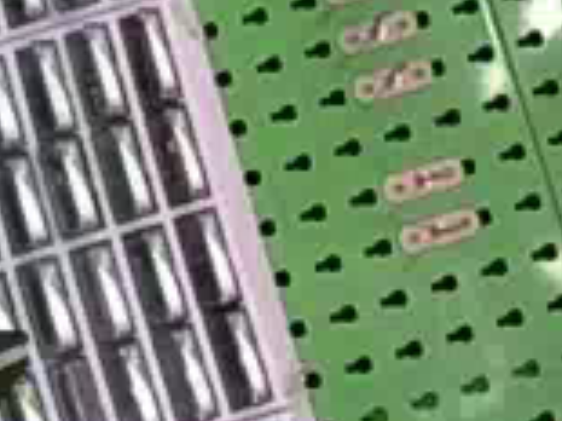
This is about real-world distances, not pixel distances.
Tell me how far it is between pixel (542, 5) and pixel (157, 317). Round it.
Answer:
46 cm
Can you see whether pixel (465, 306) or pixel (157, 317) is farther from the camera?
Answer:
Pixel (465, 306)
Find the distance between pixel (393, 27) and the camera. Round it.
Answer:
74 cm
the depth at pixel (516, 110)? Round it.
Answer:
73 cm
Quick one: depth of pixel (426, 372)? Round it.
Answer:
74 cm
